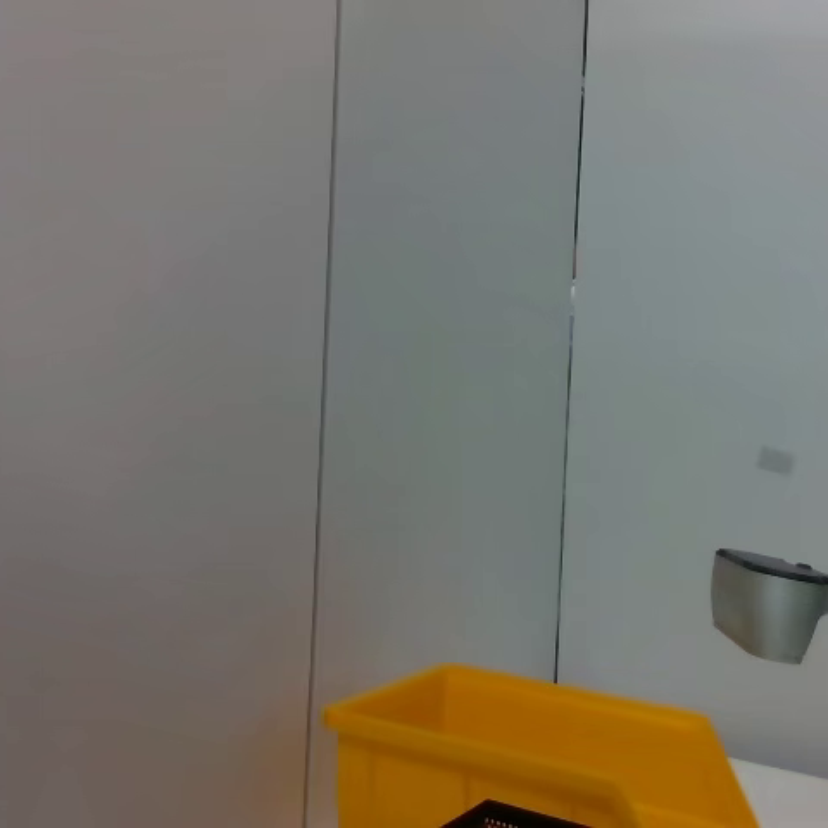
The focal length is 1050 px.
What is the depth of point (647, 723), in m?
0.64
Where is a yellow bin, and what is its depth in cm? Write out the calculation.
Position in the image: (445, 740)
Opposite edges: (340, 746), (720, 746)
Size in the image = 720 - 340 = 380 px
True size ~ 22.2 cm
Depth = focal length * true size / size in the image = 1050 * 22.2 / 380 = 61.3 cm
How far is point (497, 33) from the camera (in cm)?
87.7
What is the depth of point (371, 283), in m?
0.72
